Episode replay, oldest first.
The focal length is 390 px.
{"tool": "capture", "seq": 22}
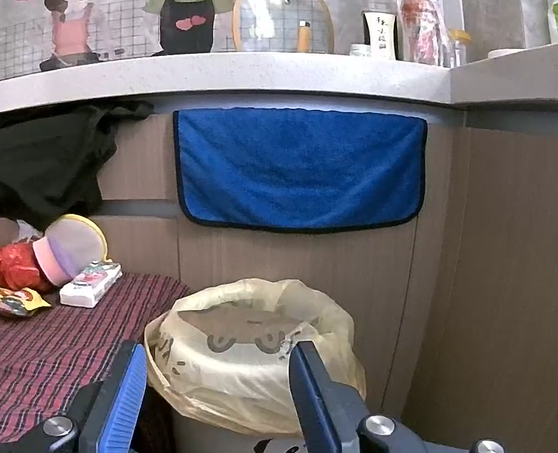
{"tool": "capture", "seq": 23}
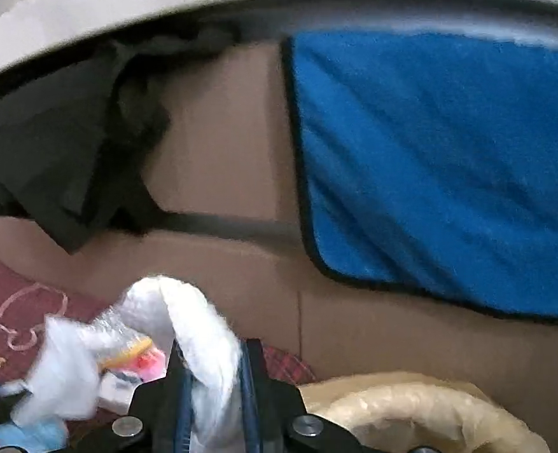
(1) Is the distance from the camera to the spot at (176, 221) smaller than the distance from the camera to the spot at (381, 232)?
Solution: No
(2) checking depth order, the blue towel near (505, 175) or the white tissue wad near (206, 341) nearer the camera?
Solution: It looks like the white tissue wad is nearer.
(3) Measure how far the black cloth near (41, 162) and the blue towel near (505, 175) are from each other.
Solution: They're about 361 millimeters apart.
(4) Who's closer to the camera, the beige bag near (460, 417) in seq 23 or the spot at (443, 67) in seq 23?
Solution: The spot at (443, 67) in seq 23 is closest.
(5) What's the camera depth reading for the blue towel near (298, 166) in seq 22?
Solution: Approximately 547 millimeters.
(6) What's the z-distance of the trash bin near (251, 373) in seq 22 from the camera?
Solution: Around 373 millimeters.
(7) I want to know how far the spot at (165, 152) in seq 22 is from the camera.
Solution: Somewhere near 552 millimeters.
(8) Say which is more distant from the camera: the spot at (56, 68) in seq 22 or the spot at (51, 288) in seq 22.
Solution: The spot at (56, 68) in seq 22 is further away.
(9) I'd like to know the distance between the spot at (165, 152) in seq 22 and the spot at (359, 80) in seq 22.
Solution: Looks like 296 millimeters.
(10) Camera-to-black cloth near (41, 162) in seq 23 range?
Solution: 301 millimeters, roughly.
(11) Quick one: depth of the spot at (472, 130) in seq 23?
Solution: Maybe 203 millimeters.
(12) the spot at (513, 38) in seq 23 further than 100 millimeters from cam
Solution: Yes
